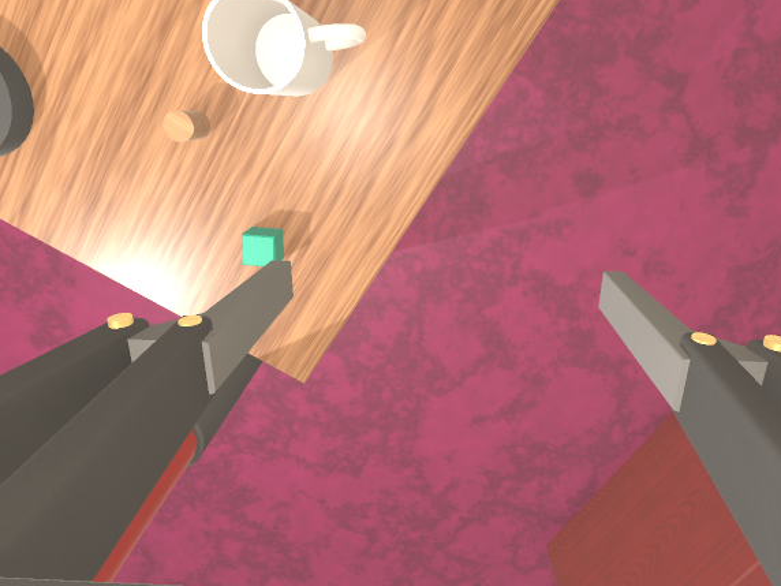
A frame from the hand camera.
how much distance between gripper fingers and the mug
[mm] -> about 360 mm
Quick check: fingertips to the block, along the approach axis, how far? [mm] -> about 279 mm
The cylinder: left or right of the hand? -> left
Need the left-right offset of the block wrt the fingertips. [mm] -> left: 172 mm
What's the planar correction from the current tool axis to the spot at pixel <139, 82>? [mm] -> left: 277 mm; up: 71 mm
